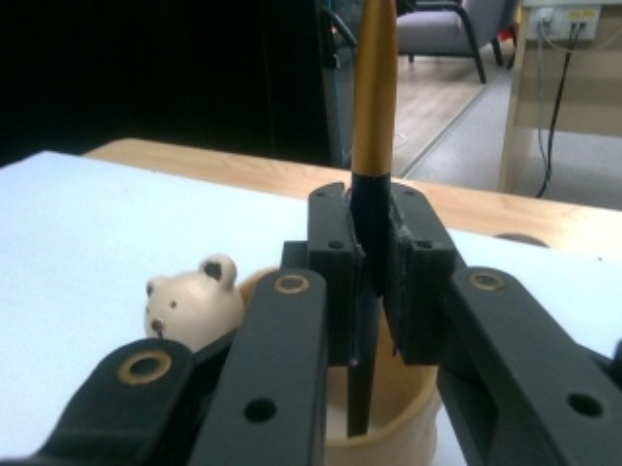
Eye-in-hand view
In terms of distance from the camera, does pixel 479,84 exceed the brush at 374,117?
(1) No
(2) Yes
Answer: (2) Yes
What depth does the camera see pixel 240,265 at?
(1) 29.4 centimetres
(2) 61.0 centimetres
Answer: (1) 29.4 centimetres
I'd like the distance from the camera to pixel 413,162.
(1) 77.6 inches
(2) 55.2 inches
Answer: (1) 77.6 inches
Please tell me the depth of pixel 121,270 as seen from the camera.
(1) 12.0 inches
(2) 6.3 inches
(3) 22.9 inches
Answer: (1) 12.0 inches
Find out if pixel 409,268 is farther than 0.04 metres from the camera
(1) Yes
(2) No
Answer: (1) Yes
